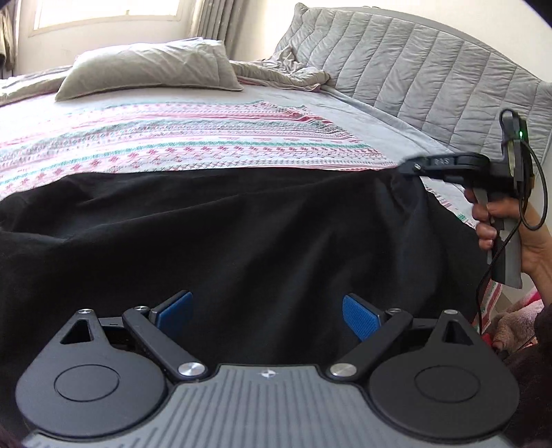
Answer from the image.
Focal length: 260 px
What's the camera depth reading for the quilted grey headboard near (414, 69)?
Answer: Maybe 78.1cm.
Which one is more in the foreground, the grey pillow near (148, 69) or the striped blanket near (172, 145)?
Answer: Going with the striped blanket.
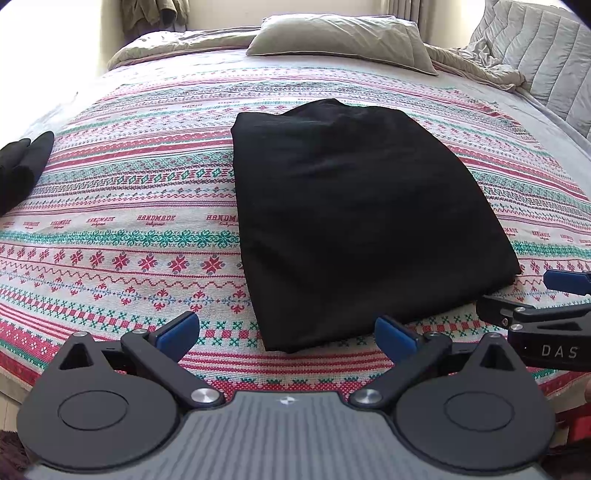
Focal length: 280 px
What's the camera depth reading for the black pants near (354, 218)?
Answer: Maybe 20.2cm.
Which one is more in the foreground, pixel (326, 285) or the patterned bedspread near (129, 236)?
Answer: Going with pixel (326, 285).
